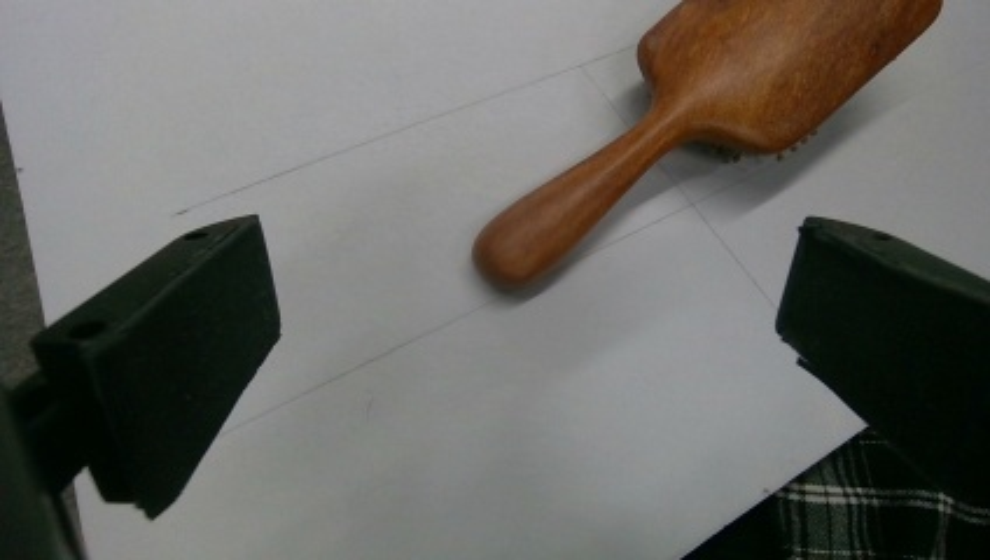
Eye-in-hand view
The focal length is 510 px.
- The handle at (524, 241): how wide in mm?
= 24
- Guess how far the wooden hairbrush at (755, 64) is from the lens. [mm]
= 205
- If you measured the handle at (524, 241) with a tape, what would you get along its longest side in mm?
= 101
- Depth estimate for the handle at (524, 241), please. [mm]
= 191
